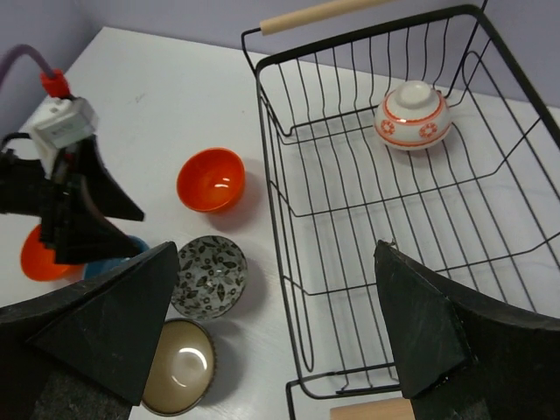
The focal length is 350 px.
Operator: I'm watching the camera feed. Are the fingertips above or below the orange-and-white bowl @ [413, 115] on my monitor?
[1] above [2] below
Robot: 2
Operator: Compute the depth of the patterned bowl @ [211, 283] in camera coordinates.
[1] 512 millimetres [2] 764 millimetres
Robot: 1
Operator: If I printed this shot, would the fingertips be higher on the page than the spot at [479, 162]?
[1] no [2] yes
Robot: 1
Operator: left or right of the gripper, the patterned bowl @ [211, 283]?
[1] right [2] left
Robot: 2
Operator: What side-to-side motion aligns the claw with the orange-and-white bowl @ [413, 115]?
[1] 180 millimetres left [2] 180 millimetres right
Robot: 2
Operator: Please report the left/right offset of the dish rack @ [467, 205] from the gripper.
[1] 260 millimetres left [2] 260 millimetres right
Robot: 2
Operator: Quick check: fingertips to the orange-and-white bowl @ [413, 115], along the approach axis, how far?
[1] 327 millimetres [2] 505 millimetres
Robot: 1
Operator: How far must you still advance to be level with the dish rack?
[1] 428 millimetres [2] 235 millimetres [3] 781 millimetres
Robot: 2
